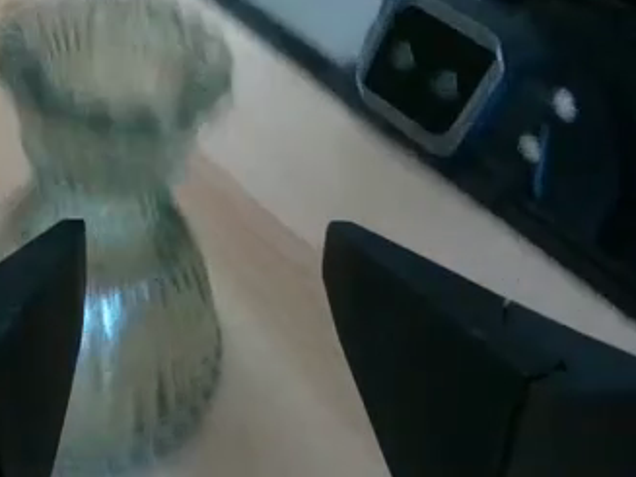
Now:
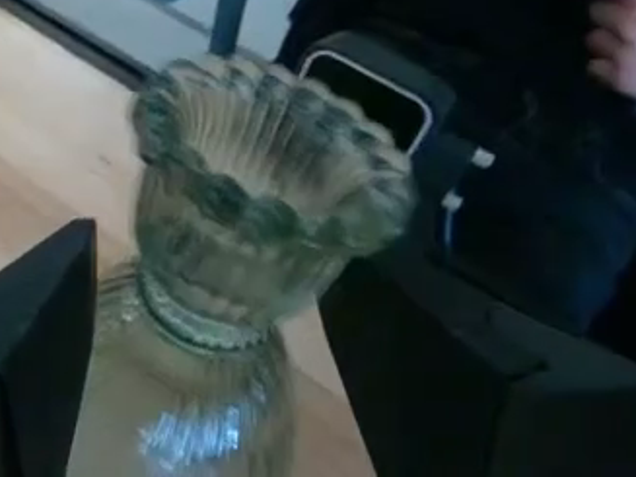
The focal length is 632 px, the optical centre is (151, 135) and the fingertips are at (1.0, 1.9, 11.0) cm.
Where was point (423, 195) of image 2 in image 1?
[481, 140]
